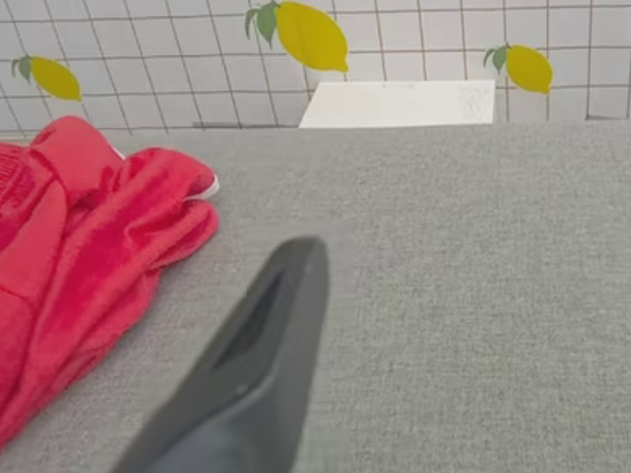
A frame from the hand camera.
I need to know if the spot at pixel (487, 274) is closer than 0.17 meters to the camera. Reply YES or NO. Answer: NO
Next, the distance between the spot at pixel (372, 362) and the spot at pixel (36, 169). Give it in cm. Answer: Best guess: 15.3 centimeters.
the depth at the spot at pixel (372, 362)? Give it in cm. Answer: Looks like 29.0 centimeters.
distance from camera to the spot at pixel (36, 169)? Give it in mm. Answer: Around 331 millimeters.
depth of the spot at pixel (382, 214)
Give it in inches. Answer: Approximately 14.4 inches.
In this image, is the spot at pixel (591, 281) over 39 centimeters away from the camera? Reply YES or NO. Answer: NO
